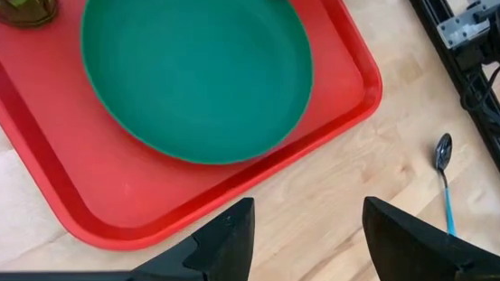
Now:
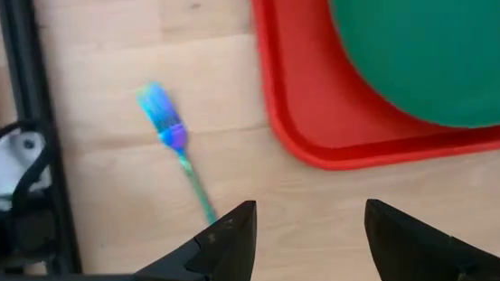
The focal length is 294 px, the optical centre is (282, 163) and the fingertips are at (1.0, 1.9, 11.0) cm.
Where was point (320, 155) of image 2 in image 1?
[136, 236]
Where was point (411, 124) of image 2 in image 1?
[213, 173]
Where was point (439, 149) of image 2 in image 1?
[240, 186]
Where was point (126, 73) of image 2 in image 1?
out of view
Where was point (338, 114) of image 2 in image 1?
[140, 190]
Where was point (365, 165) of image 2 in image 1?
[181, 227]
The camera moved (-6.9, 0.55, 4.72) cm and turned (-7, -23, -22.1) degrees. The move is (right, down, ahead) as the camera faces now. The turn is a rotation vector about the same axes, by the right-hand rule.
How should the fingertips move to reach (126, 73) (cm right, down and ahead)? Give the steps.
Match in image 1: out of view, so can't triangulate
Depth by eye ~ 27.6 cm
Right of the camera ~ -14.9 cm
Down from the camera ~ -8.6 cm
From the fingertips = (right, down, depth) - fingertips = (-14.9, -8.6, 27.6) - (1.0, 1.9, 11.0) = (-15.9, -10.5, 16.6) cm
If I closed now, would that point be between the fingertips? no
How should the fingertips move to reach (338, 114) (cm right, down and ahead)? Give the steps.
Match in image 1: (140, 190)
Lens distortion: small
With the camera's turn undone = (140, 190) rotated by (7, 23, 22.1) degrees = (272, 125)
Disparity in x = 272 - 338 = -66 px
Pixels from centre = 272 - 282 = -10 px
Depth = (focal length * move right - pixels from centre * move ahead) / disparity = (294 * (-6.9) - (-10) * 4.72) / (-66) = (-2028.6 - (-47.2)) / (-66) = -1981.4 / (-66) = 30.0 cm
Right of the camera = (x - centre x) * depth / focal length = (338 - 282) * 30.0 / 294 = 5.7 cm
Down from the camera = (y - centre y) * depth / focal length = (114 - 163) * 30.0 / 294 = -5.0 cm
From the fingertips = (right, down, depth) - fingertips = (5.7, -5.0, 30.0) - (1.0, 1.9, 11.0) = (4.7, -6.9, 19.0) cm
If I closed now, would that point be between the fingertips? no
